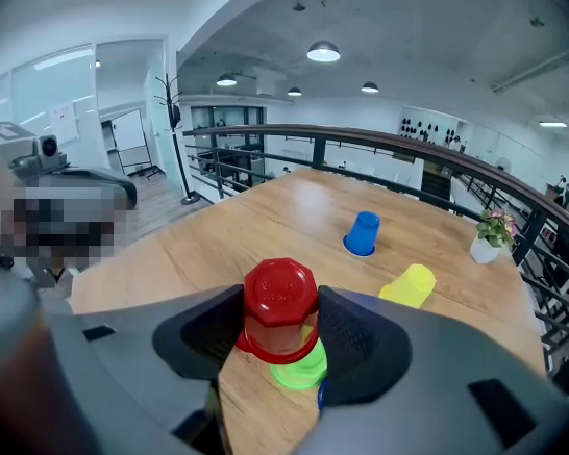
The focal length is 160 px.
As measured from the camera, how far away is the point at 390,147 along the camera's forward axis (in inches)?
23.05

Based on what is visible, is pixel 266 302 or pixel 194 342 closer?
pixel 194 342

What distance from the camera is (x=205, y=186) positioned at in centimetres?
230.2

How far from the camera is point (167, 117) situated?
56.81 inches

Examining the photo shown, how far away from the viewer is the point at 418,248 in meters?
0.323

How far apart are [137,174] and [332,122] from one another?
6.559 meters

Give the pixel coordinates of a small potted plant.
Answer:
[487, 239]

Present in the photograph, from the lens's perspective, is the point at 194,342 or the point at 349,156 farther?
the point at 349,156

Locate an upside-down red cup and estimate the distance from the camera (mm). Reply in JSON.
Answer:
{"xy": [278, 309], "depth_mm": 87}

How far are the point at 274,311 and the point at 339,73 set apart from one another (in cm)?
637.1

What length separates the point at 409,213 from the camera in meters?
0.446

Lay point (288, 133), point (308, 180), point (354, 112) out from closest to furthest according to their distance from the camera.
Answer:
point (308, 180), point (288, 133), point (354, 112)

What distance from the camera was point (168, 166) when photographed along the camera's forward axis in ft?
7.282

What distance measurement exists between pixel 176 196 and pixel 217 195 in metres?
0.873

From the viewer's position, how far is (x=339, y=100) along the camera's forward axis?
4310 mm

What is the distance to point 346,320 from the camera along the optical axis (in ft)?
0.218

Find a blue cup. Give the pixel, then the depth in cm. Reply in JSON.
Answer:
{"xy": [362, 233], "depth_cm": 29.6}

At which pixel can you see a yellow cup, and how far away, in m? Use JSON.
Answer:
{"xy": [407, 285], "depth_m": 0.185}

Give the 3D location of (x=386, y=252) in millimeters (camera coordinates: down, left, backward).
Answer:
(59, -227, -320)

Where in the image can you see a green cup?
(300, 368)

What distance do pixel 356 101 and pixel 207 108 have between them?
197.31 inches

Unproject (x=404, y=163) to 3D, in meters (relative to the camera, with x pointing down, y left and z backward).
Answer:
(-1.970, -3.900, -4.133)
